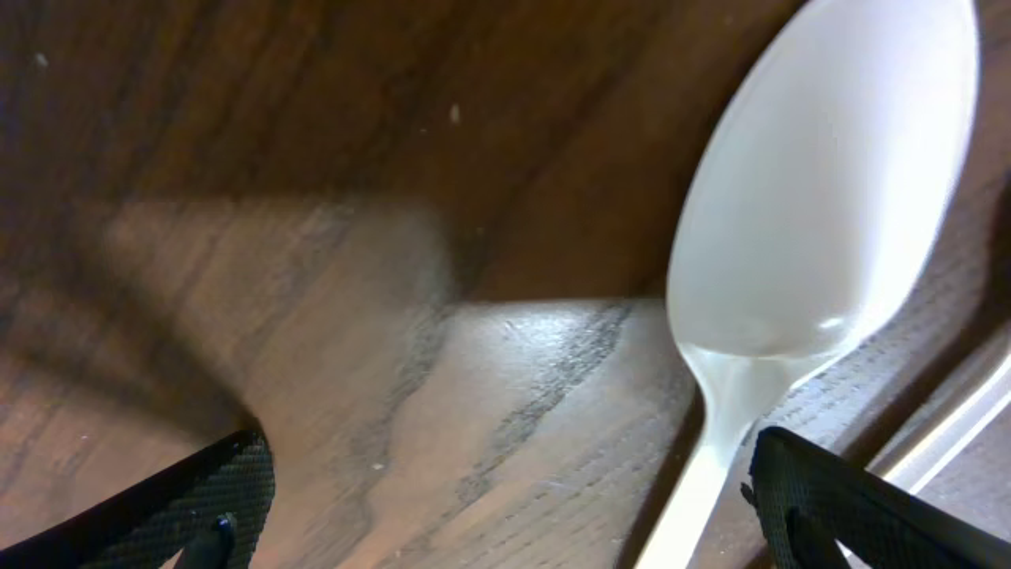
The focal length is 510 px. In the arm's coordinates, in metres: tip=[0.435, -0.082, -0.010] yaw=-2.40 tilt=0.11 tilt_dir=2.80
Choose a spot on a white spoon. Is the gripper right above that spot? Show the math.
White spoon: pixel (822, 190)
Spot straight below the gripper: (499, 458)
Offset right in the image ≈ 0.042 m
Offset up in the image ≈ 0.055 m
Image right, in the arm's axes = (cos(yaw), sin(yaw)) = (cos(-2.40), sin(-2.40)) = (-0.737, -0.675)
Image up, in the arm's axes = (-sin(yaw), cos(yaw)) = (0.675, -0.737)
Move = offset right · image right + offset up · image up = 0.042 · (-0.737, -0.675) + 0.055 · (0.675, -0.737) = (0.006, -0.069) m
New position = tip + move = (0.435, -0.082) + (0.006, -0.069) = (0.441, -0.151) m
Distance to move = √(0.006² + (-0.069)²) = 0.069 m
Lined up (within 0.02 m)? 0.069 ≥ 0.02, so no
